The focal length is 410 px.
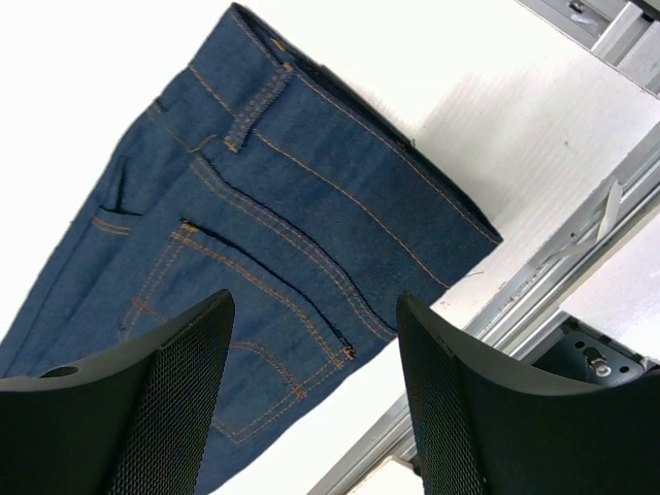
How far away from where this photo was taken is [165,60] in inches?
9.05

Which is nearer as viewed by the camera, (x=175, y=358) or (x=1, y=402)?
(x=1, y=402)

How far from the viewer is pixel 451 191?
0.235m

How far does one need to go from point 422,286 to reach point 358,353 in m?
0.067

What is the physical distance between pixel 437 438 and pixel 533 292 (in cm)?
22.0

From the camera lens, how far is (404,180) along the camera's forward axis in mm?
229

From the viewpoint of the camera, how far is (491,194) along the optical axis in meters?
0.246

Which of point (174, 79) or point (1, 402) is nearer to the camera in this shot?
point (1, 402)

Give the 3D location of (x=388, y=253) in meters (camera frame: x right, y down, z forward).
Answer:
(0.035, 0.000, 0.246)

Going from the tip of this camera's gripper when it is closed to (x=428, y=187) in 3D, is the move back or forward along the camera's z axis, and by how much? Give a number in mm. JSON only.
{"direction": "forward", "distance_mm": 78}

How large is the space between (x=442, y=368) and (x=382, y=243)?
15.9 centimetres

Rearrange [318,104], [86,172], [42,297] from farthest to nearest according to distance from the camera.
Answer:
[42,297]
[86,172]
[318,104]

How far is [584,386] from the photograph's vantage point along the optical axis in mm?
68

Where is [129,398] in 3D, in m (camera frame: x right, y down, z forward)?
(-0.037, 0.027, 0.074)

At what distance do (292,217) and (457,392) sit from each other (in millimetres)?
188

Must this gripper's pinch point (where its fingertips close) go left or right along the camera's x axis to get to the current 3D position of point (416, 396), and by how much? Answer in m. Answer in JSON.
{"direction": "right", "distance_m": 0.031}

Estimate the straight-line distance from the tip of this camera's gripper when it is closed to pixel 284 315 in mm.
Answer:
138

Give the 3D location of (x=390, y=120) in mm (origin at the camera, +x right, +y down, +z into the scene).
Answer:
(34, -77, 232)

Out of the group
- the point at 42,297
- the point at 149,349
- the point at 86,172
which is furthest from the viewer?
the point at 42,297

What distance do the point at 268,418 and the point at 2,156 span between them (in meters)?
0.264

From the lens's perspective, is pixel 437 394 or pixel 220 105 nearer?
pixel 437 394

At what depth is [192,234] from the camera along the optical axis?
268 millimetres

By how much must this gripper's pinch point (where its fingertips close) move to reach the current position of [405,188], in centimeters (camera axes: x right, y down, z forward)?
(4.9, -5.4, 8.1)

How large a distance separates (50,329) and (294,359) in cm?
21.5

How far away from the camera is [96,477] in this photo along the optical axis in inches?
2.68

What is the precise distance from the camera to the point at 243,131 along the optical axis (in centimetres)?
23.7

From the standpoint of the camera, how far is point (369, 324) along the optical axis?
264mm
